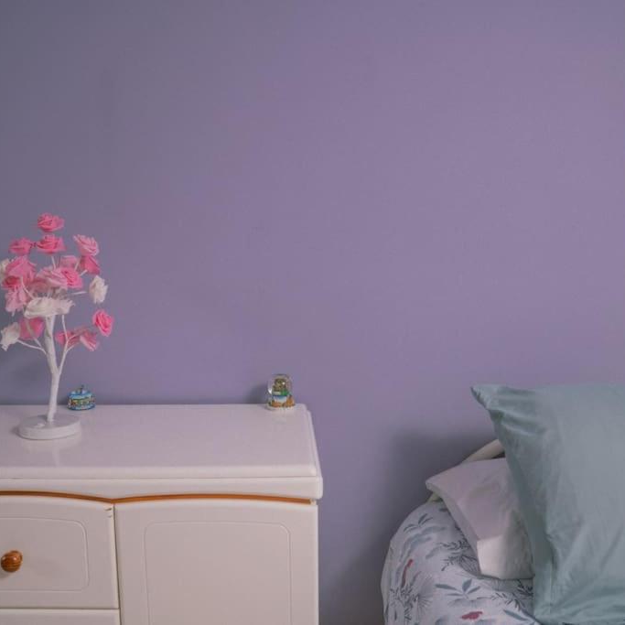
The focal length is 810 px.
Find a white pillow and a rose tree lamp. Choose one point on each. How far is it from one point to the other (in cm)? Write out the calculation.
White pillow: at (487, 515), depth: about 157.8 cm
Rose tree lamp: at (52, 308), depth: about 158.6 cm
Gap across the image: about 94.1 cm
Depth gap = 158.6 - 157.8 = 0.8 cm
Distance = sqrt(gap across the image^2 + depth gap^2) = sqrt(94.1^2 + 0.8^2) = 94.1 cm
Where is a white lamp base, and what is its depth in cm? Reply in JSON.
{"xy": [49, 429], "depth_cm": 162.0}
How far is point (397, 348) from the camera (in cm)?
187.0
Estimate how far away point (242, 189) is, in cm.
182.3
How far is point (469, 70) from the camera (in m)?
1.81
